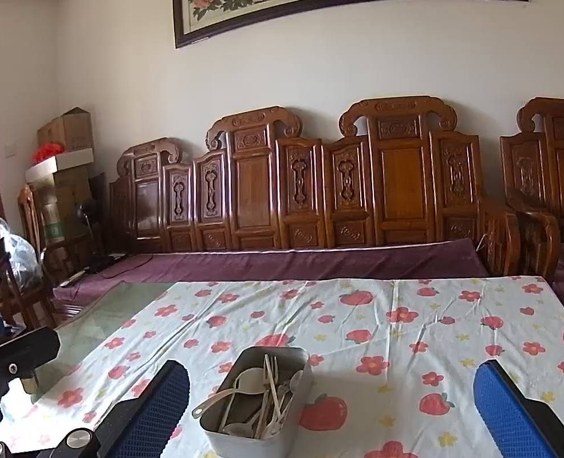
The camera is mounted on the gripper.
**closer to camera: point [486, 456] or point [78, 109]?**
It looks like point [486, 456] is nearer.

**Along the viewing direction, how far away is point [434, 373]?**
Approximately 50.5 centimeters.

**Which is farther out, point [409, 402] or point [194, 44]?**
Looks like point [194, 44].

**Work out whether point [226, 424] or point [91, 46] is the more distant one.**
Point [91, 46], it's more distant.

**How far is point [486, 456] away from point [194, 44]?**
207.6 centimeters or so.

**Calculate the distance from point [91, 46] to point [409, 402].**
Best guess: 268.2 centimeters.

